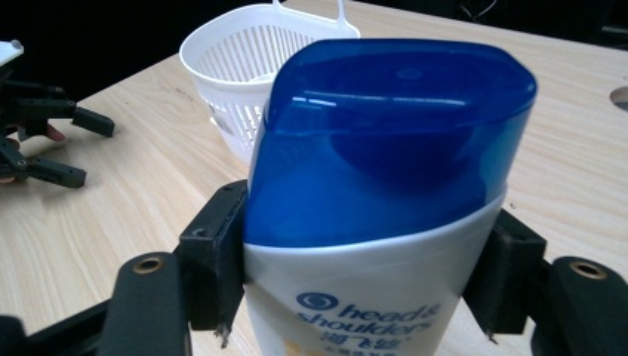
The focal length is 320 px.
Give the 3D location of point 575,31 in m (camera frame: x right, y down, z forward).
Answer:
(0.936, -0.523, 1.137)

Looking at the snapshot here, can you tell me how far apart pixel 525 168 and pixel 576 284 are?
23.2cm

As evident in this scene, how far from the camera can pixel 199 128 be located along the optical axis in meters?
0.37

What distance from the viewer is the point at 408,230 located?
0.199 feet

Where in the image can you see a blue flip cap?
[393,134]

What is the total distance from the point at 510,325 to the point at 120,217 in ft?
1.01

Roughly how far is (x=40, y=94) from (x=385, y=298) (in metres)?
0.42

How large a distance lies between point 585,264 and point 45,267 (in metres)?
0.35

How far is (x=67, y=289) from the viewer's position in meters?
0.25

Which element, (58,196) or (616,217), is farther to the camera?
(58,196)

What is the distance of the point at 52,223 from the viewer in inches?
11.79

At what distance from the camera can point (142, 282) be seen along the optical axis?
0.197 feet

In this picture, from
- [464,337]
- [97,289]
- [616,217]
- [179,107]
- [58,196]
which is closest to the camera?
[464,337]

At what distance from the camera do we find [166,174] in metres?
0.32

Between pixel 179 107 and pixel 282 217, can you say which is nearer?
pixel 282 217

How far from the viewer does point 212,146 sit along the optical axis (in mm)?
340

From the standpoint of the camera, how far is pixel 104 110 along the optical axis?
430 millimetres

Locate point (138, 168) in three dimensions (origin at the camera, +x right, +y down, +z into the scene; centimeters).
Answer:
(-18.2, -1.1, 33.5)
